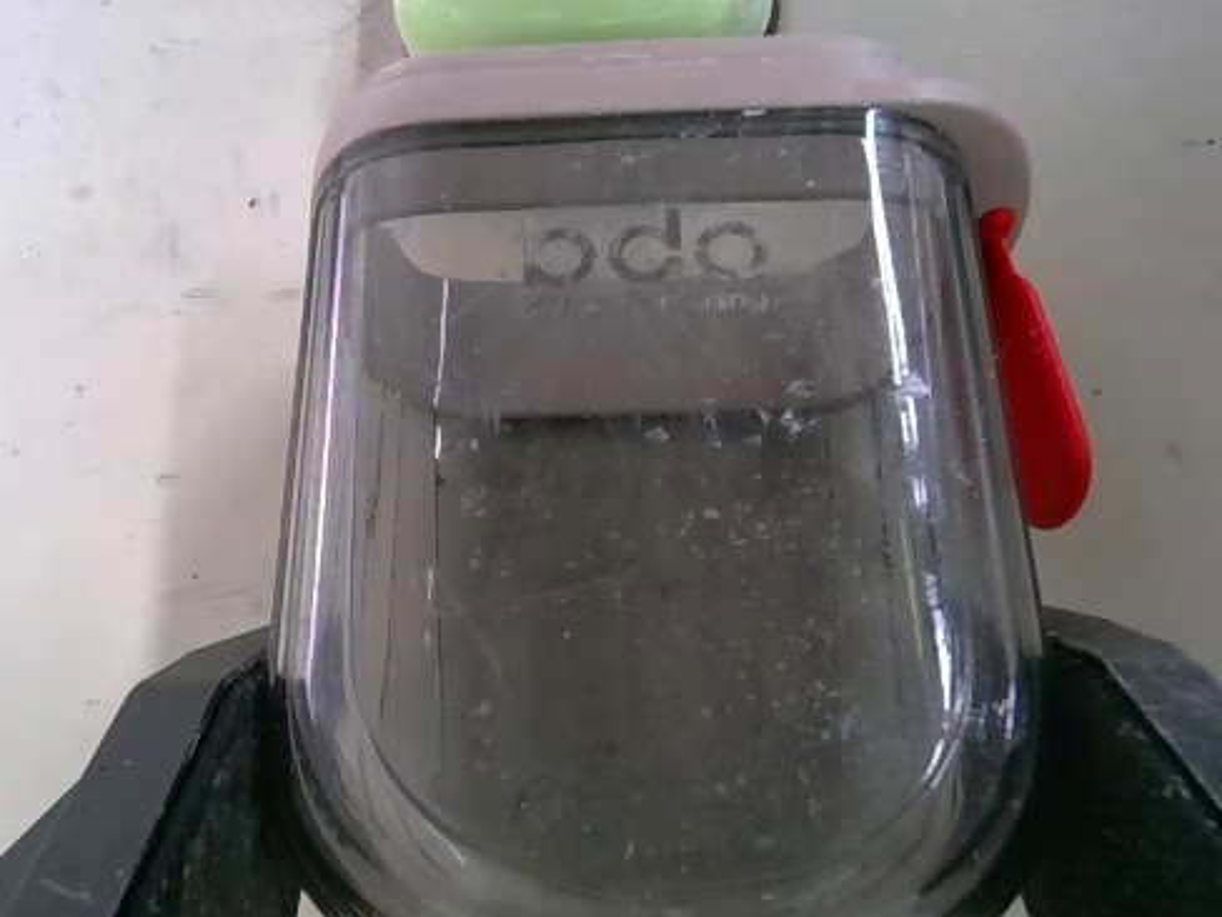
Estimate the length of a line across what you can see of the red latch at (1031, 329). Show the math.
Real size ~ 3.3 cm
Opposite edges: (1012, 211), (1064, 525)
Apparent size = sqrt((1064 - 1012)**2 + (525 - 211)**2) = 318 px
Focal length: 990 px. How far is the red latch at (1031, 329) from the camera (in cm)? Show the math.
Depth = focal length * real size / apparent size = 990 * 3.3 / 318 = 10.3 cm
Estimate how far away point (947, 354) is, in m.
0.088
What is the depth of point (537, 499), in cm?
8.5
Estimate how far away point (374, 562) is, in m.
0.083
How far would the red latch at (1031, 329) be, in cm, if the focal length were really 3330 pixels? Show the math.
Depth = focal length * real size / apparent size = 3330 * 3.3 / 318 = 34.6 cm
